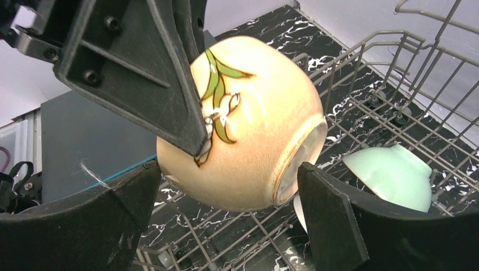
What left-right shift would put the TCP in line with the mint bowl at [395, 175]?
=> right: 19.0 cm
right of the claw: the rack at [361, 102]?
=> yes
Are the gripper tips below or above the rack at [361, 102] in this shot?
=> below
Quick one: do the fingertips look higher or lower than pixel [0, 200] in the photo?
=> higher
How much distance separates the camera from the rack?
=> 46.2 cm
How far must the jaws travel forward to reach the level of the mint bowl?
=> 6.3 cm
